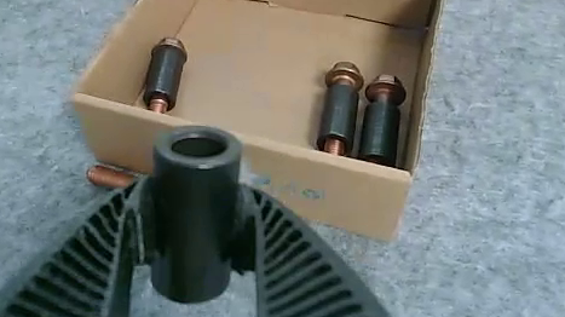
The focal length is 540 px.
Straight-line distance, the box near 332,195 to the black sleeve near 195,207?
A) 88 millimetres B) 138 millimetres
B
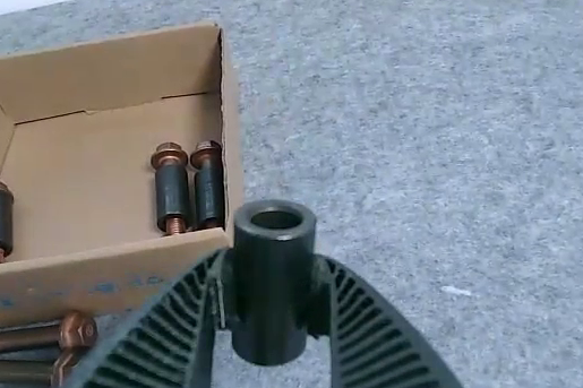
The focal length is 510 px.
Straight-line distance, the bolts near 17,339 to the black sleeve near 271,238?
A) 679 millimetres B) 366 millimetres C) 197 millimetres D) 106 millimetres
C
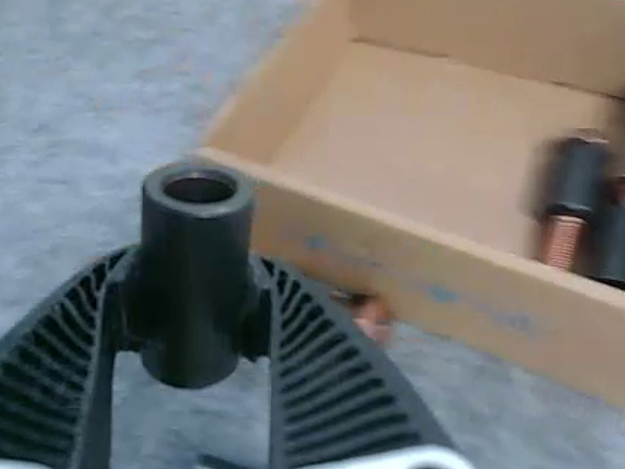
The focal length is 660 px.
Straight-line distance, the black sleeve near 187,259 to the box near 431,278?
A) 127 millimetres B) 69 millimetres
A
